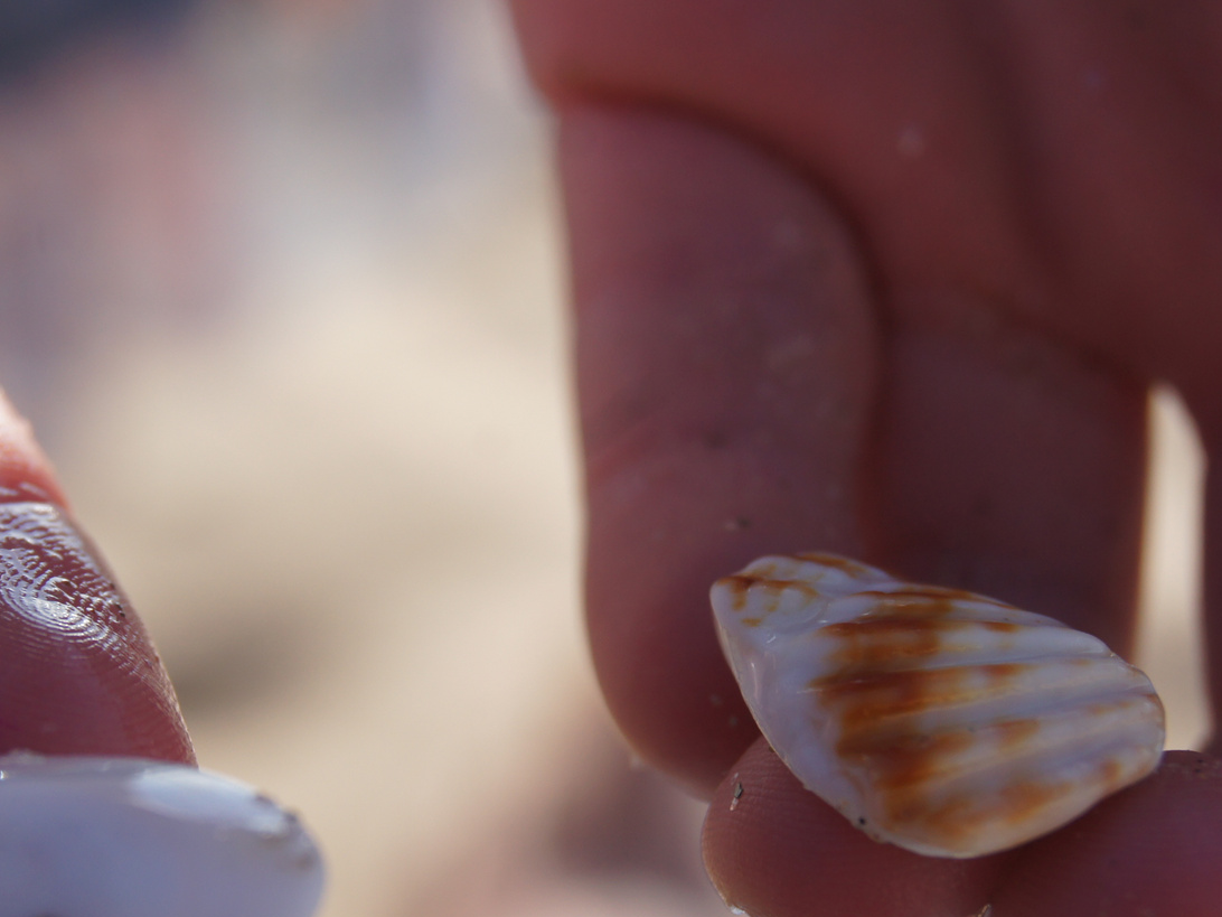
In camera coordinates, pixel 923,843 has a depth of 95 mm.
Going straight from the orange striped shell near 930,701 to pixel 990,357 covers 47 mm.
Measured from the camera, the orange striped shell is 98 mm away.
From the lens, pixel 1014,906 is about 96 mm away.
